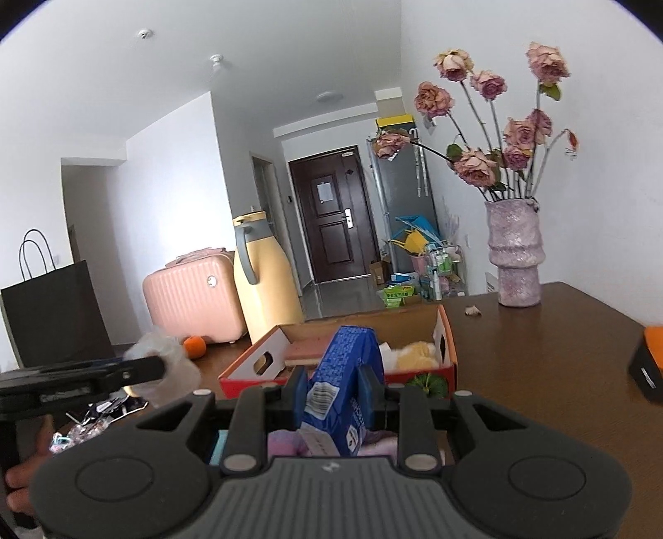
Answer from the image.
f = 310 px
Input: I need the actual distance from the spot at pixel x=353, y=202 to the spot at pixel x=325, y=83, not the on-screen one.
Output: 6.9 ft
Input: Camera distance of the spot at pixel x=219, y=74?
Output: 7.5 ft
Input: please estimate depth for the spot at pixel x=286, y=115
Output: 12.8 ft
Input: Find the distance between the spot at pixel x=219, y=74 and the spot at pixel x=286, y=115.
Output: 5.8 ft
Input: Measure how far the spot at pixel x=492, y=93 and the spot at pixel x=296, y=121 are from each other.
Output: 15.2 ft
Input: Which lies at a shorter distance from the camera: the spot at pixel x=296, y=121 or the spot at pixel x=325, y=83?
Output: The spot at pixel x=325, y=83
Input: Give the depth of the spot at pixel x=119, y=244 relative to the camera.
Output: 10.6 ft
Input: Tell me if the spot at pixel x=353, y=202 is farther away than the spot at pixel x=492, y=93. Reply YES or NO.
Output: YES
